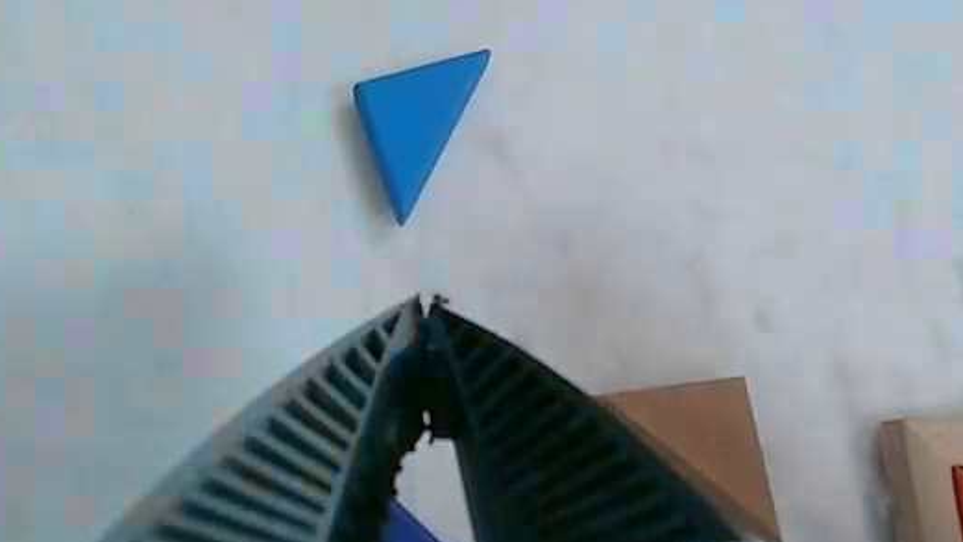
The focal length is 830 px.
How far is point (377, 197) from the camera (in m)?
0.184
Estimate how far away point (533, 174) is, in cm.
19.2
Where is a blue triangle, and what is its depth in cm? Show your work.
Position in the image: (414, 124)
Edge pixels: (355, 91), (447, 138)
Size in pixels = √((447 - 355)² + (138 - 91)²) = 103 px
Actual size ≈ 2.3 cm
Distance from the camera = focal length · actual size / size in pixels = 830 · 2.3 / 103 = 18.5 cm
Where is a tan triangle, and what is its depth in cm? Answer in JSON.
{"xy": [692, 450], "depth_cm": 17.0}
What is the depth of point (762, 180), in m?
0.201
